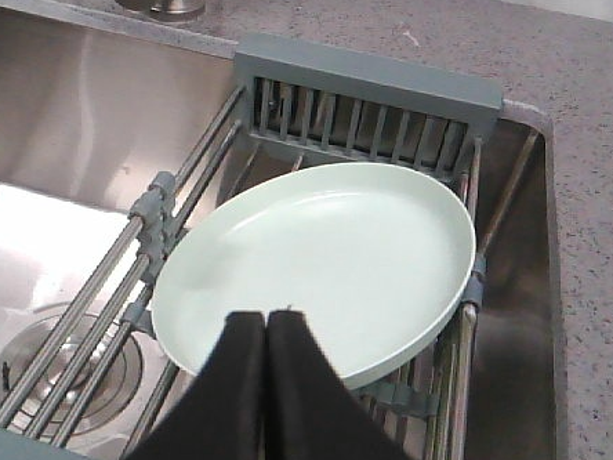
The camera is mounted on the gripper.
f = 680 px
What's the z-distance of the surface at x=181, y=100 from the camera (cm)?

54.5 cm

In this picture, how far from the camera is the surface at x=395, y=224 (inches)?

16.4 in

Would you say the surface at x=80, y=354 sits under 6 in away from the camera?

No

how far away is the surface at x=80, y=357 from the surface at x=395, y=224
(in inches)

7.6 in

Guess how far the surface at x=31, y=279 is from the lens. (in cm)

58.1 cm

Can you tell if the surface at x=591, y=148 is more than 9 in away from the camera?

Yes

